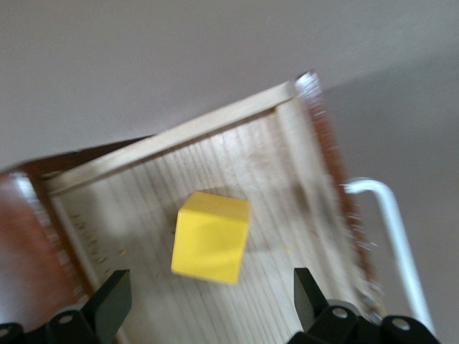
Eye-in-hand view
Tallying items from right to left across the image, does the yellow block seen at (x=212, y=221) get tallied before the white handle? no
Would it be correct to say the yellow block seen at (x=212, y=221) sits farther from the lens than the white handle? no
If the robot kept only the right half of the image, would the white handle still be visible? yes
